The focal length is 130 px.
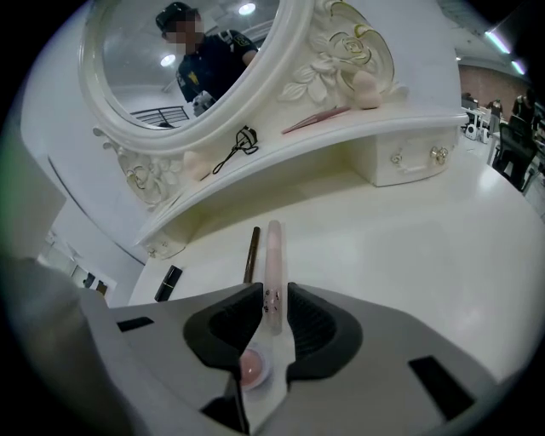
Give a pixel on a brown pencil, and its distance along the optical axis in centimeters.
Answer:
[251,253], 16.2 centimeters

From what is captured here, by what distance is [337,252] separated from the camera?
121mm

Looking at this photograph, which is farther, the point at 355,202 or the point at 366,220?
the point at 355,202

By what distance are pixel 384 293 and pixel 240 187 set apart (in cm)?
28.9

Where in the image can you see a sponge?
(368,91)

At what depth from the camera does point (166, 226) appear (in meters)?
0.23

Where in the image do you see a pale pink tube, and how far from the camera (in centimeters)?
(273,255), 14.2 centimeters

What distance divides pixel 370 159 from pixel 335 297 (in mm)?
166

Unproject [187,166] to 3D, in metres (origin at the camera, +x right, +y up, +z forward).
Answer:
(-0.164, 0.100, 0.206)

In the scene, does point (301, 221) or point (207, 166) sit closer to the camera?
point (301, 221)

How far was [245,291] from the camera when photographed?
3.54 inches

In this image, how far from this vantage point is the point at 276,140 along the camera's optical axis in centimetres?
17.1

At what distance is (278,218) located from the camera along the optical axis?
19.7cm

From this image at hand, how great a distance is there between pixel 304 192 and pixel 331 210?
0.216ft

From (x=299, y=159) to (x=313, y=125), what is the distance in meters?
0.08

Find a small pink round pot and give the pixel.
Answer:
(251, 368)

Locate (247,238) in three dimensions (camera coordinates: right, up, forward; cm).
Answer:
(-4.3, -3.1, 19.7)

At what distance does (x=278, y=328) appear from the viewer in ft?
0.34

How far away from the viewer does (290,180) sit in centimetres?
25.7

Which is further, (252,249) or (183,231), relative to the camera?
(183,231)

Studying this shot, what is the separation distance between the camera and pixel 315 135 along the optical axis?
4.21 inches
